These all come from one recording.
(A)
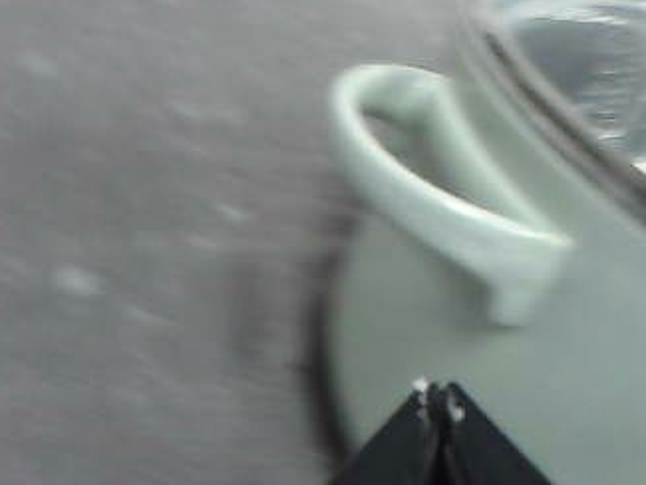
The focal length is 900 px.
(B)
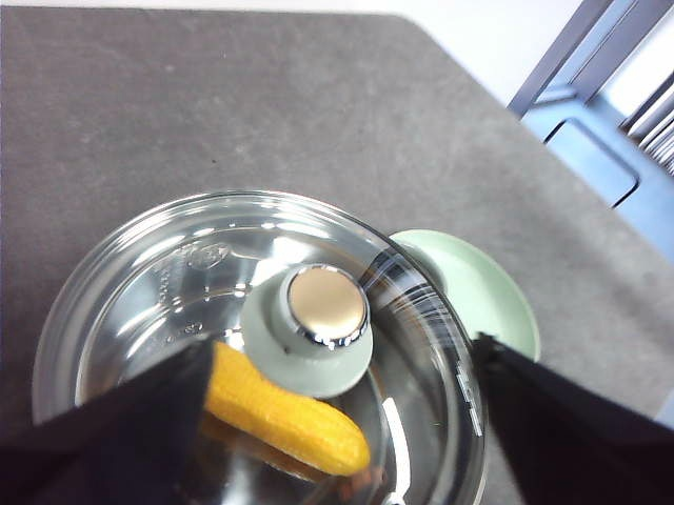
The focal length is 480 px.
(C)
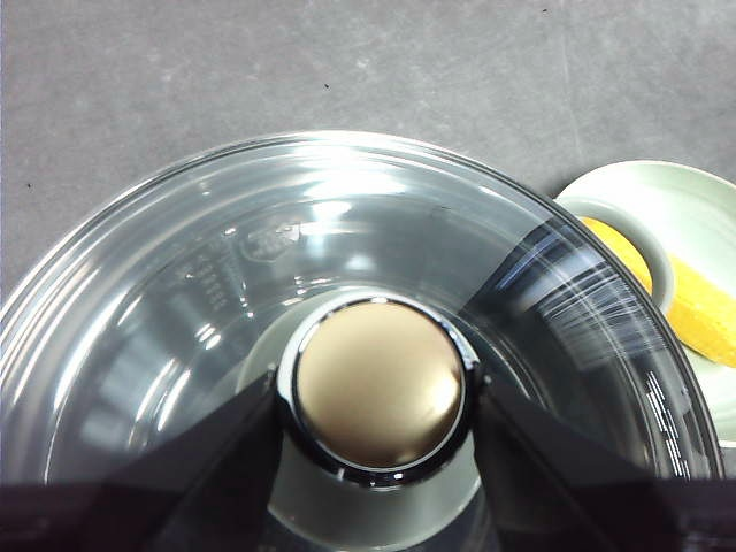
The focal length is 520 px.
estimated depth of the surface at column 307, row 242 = 199 mm
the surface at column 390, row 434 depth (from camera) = 114 mm
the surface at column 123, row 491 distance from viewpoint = 63 mm
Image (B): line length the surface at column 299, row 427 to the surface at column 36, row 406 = 135 mm
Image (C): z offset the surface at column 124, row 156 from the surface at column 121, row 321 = 187 mm
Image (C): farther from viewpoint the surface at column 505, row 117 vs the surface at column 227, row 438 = the surface at column 505, row 117
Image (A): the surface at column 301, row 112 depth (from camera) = 453 mm
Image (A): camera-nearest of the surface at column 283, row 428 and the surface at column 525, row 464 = the surface at column 525, row 464
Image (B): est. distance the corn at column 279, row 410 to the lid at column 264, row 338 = 84 mm
